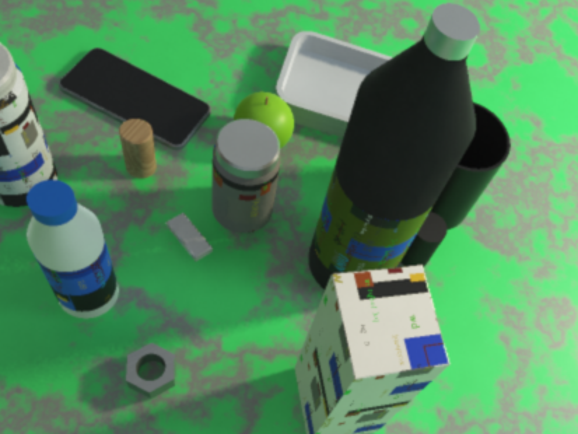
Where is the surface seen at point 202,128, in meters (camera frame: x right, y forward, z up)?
(-0.091, 0.705, 0.093)

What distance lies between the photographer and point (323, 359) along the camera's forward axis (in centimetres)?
44.9

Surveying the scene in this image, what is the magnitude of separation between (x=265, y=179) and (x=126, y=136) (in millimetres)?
142

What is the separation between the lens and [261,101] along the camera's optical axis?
659 mm

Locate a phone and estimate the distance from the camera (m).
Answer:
(135, 97), 0.704 m

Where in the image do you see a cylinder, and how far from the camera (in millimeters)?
(137, 147), 619 millimeters

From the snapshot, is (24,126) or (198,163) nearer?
(24,126)

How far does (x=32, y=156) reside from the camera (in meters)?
0.582

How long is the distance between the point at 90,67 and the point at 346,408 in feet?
1.555

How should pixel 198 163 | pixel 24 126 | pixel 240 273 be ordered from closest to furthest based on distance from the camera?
pixel 24 126 < pixel 240 273 < pixel 198 163

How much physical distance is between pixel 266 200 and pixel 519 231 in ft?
0.971

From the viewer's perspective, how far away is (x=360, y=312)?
15.53 inches

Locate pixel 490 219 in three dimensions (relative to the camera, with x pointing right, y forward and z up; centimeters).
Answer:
(22.8, 69.1, -0.2)

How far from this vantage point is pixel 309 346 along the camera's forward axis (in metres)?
0.496

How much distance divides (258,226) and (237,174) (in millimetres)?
89

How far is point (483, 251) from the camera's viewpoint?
66.7 centimetres

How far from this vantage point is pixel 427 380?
0.408 meters

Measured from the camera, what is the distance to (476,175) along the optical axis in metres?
0.585

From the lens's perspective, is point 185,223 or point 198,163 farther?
point 198,163

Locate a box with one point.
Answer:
(368,352)
